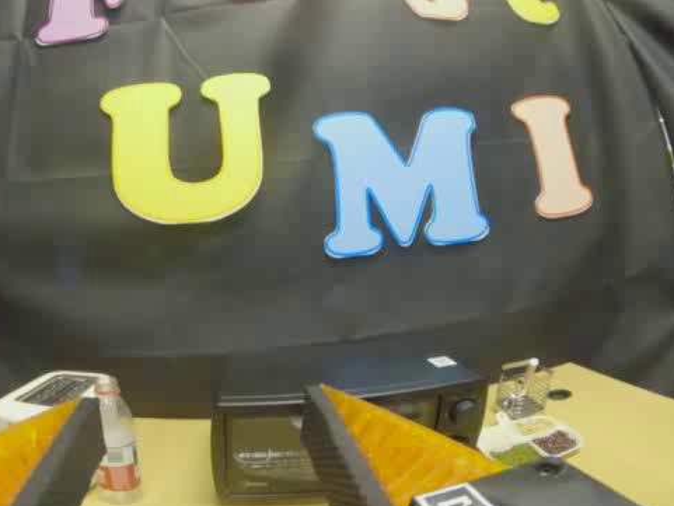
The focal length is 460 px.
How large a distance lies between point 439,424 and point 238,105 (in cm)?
77.3

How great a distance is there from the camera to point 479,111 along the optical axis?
1008mm

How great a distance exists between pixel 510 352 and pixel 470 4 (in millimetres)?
1006

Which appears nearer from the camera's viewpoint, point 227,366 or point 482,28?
point 227,366

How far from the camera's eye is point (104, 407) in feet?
1.675

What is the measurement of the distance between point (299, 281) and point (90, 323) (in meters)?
0.444

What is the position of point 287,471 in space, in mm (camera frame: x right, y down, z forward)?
(-41, 348, 564)

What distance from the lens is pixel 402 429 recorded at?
0.137 meters

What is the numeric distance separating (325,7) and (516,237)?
0.765 m

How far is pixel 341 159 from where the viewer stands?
36.53 inches

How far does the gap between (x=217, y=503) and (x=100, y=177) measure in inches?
29.07

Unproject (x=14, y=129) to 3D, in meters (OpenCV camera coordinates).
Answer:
(-0.711, -0.308, 0.777)

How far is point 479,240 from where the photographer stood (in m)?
0.982

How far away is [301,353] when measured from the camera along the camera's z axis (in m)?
0.741

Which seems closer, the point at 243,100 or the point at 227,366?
the point at 227,366

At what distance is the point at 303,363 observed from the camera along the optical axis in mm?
688

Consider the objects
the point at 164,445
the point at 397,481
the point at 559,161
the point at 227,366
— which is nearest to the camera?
the point at 397,481

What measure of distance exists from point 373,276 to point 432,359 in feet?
0.993

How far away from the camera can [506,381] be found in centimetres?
82.8

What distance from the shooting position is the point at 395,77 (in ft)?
3.195

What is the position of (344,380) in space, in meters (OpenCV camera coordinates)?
(0.019, 0.201, 0.610)

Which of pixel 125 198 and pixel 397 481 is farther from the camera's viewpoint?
pixel 125 198

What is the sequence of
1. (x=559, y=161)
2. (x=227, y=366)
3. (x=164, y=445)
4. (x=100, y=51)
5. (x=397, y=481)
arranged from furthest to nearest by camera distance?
(x=559, y=161) > (x=100, y=51) > (x=164, y=445) > (x=227, y=366) > (x=397, y=481)
